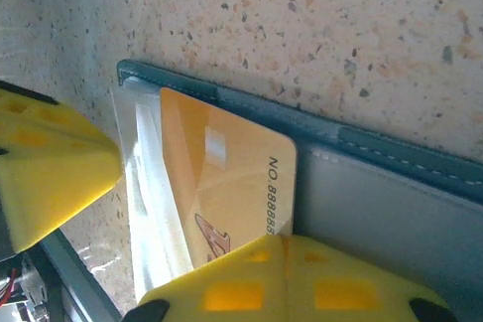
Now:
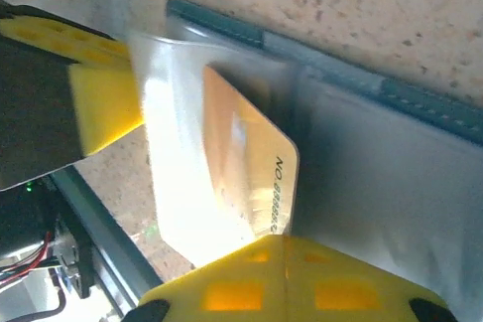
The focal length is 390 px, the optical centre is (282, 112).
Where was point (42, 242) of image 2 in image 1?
[8, 279]
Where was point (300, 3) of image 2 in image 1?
[277, 90]
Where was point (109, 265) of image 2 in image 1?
[79, 307]
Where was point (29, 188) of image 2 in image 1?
out of view
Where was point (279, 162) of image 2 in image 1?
moved
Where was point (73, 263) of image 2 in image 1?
[42, 304]
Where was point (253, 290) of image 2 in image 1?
on the gripper
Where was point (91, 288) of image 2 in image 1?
out of view
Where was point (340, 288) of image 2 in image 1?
on the gripper
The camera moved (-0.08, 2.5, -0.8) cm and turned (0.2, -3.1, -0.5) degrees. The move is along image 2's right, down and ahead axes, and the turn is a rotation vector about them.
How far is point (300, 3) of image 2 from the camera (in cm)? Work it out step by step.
Same point in image 1: (277, 90)
Lens distortion: small
Corrected for the turn = (277, 90) rotated by (-0.2, 3.1, 0.5) degrees = (298, 91)
Disparity in y = 91 - 3 = 88 px
Pixels from centre = 91 - 112 = -21 px
Depth = (focal length · move down - pixels from centre · move ahead) / disparity = (390 · 2.5 - (-21) · (-0.8)) / 88 = (975 - 16.8) / 88 = 958.2 / 88 = 10.9 cm
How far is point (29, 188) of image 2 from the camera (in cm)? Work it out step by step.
Same point in image 1: out of view, so can't triangulate
Depth by eye ≈ 35.1 cm
